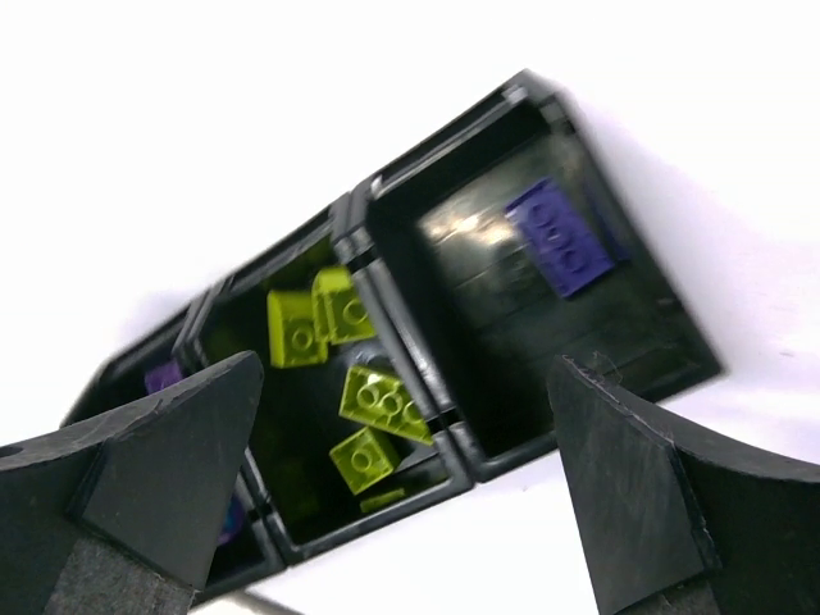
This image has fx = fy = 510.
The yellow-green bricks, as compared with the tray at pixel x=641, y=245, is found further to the left in the image.
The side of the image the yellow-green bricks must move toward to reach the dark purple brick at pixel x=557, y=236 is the right.
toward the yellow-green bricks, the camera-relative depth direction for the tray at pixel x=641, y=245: farther
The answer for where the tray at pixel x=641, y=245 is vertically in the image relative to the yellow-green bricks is up.
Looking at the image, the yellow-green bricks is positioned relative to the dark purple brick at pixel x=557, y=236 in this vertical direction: down.
